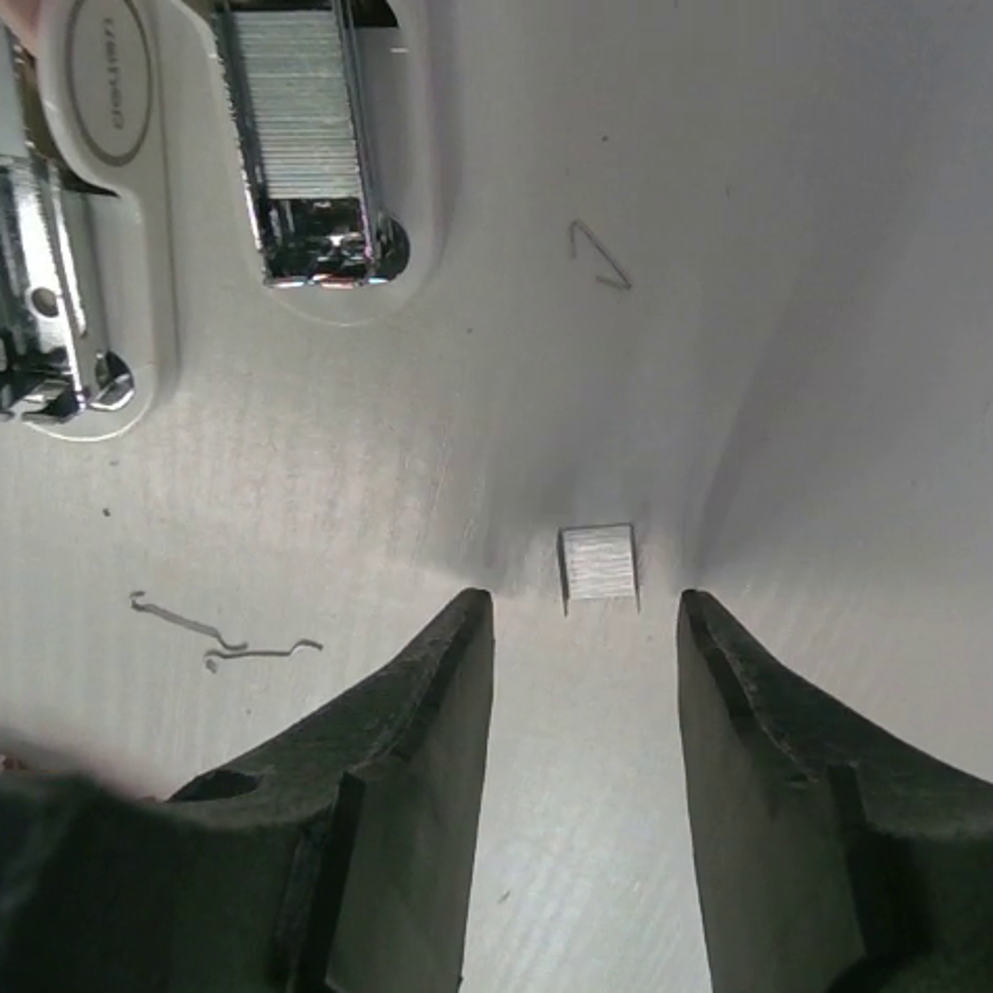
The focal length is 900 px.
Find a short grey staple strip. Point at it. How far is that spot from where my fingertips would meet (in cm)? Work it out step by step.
Where the fingertips would meet: at (583, 606), depth ~ 14.9 cm
Short grey staple strip: at (601, 565), depth ~ 15.5 cm
Ahead = object depth - fingertip depth = 15.5 - 14.9 = 0.6 cm
Right of the fingertips ~ 0.3 cm
Down from the fingertips ~ -0.6 cm
Straight-line distance = sqrt(ahead**2 + right**2 + down**2) = sqrt(0.6**2 + 0.3**2 + (-0.6)**2) = 0.9 cm
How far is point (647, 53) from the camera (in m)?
0.119
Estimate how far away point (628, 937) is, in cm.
19.8
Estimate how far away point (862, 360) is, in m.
0.138
